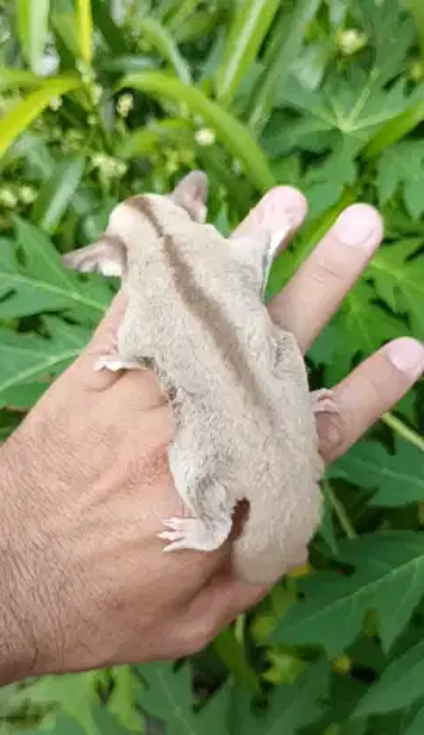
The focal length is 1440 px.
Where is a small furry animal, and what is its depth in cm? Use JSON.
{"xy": [217, 374], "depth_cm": 45.5}
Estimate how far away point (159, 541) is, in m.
0.50
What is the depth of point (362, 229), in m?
0.52
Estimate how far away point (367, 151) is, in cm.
58.8
